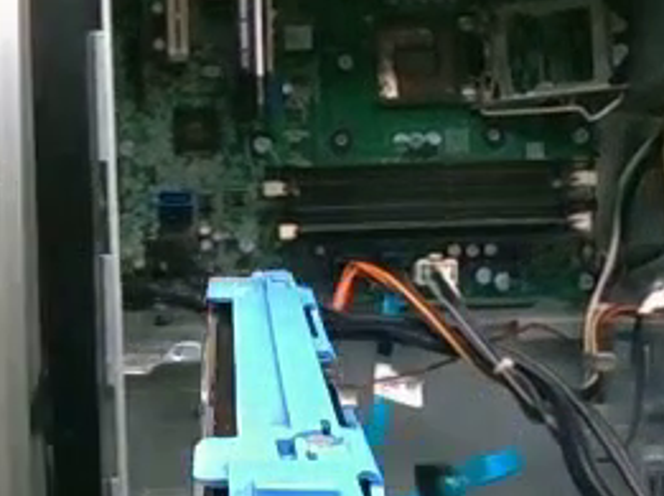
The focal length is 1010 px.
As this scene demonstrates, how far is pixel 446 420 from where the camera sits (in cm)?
52.1

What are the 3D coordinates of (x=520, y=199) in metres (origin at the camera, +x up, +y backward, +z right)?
(0.023, -0.500, 0.089)

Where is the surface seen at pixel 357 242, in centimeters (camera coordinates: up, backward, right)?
(0.2, -49.0, 1.1)

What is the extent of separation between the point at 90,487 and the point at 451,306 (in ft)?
0.638

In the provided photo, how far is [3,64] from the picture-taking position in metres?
0.503

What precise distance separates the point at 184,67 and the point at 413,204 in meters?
0.130

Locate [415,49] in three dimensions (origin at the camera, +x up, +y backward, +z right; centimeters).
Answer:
(9.7, -50.7, 4.0)

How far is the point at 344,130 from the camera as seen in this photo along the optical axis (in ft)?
1.648

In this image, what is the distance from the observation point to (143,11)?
1.601 ft

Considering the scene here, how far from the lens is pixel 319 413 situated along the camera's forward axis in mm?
144

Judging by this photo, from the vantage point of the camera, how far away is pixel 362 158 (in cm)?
50.3

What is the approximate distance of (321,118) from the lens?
0.501 meters

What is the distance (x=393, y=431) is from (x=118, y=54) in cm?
23.3

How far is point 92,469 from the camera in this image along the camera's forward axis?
0.326m

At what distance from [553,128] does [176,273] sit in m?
0.199

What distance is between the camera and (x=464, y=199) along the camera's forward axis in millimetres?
497

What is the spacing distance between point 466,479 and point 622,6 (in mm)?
270
